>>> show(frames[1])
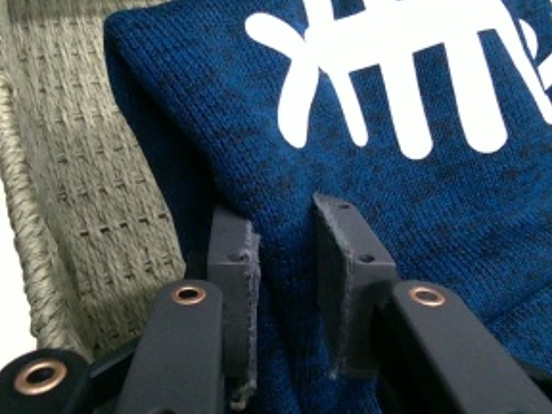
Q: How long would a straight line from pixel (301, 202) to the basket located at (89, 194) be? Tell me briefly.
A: roughly 6.5 inches
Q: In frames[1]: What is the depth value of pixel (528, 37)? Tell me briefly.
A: 6.7 inches, roughly.
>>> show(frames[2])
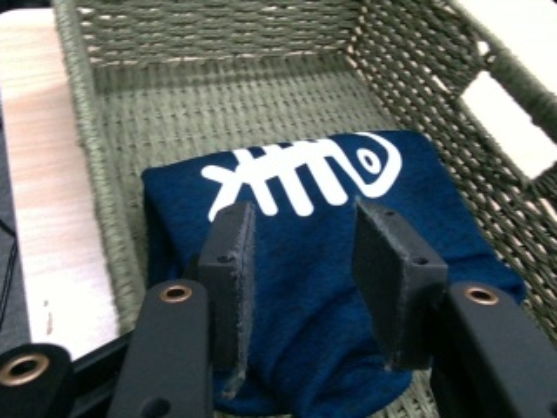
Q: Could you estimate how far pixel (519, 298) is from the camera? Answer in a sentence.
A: That's 8.9 inches.
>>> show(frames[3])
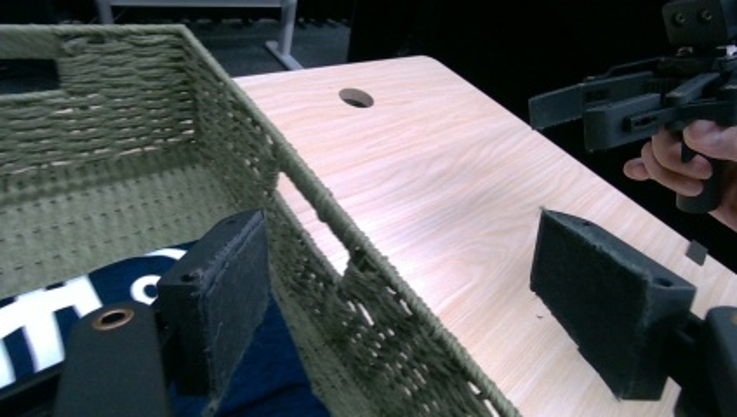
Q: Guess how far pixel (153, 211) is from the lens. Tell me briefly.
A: Roughly 11.9 inches from the viewpoint.
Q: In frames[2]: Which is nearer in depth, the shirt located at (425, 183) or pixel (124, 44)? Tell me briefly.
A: the shirt located at (425, 183)
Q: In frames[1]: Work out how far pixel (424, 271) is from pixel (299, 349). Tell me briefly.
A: About 2.1 inches.
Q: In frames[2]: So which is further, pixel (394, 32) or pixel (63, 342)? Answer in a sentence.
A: It would be pixel (394, 32).
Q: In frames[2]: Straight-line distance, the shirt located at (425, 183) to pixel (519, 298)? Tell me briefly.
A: Best guess: 3.6 inches.
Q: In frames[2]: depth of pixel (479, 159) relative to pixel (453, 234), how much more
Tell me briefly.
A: 1.5 inches.
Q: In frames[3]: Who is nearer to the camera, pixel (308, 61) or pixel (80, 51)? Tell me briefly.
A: pixel (80, 51)
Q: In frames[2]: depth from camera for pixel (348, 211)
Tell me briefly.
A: 8.9 inches, roughly.
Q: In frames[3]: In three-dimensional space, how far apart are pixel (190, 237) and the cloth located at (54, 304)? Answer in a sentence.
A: My estimate is 4.5 inches.
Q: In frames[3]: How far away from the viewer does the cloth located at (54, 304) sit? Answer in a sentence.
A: That's 7.2 inches.
